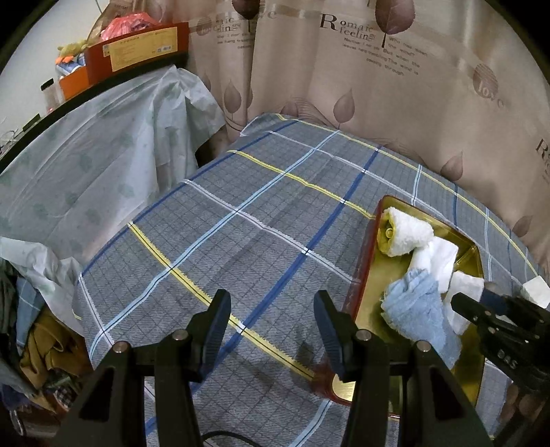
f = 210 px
Locate the light blue towel with one point. Answer: 419,309
Point to a fluffy white rolled towel, then give the depth in centimetres. Answer: 409,233, 19.3 cm
